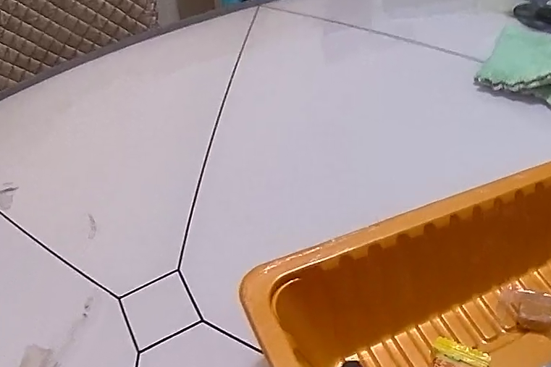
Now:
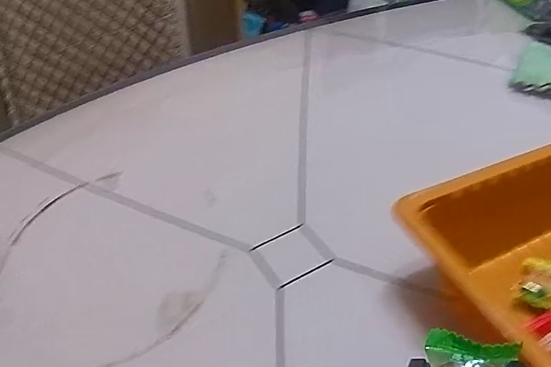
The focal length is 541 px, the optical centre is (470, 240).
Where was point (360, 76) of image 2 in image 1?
[298, 66]
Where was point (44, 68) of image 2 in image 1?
[16, 39]
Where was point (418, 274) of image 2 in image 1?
hidden
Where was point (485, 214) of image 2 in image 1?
[378, 284]
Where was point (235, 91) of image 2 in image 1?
[155, 84]
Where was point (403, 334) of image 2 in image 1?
out of view
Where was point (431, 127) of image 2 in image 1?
[362, 137]
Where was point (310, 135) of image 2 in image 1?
[218, 144]
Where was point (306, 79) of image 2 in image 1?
[235, 70]
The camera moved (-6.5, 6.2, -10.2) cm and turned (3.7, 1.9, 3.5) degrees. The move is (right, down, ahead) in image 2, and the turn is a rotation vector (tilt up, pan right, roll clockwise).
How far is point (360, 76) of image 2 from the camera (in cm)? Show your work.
Match in image 1: (298, 66)
Lens distortion: too large to triangulate
Depth by eye: about 58.4 cm
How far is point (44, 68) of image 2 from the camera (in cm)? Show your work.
Match in image 1: (16, 39)
Lens distortion: too large to triangulate
Depth by eye: about 83.4 cm
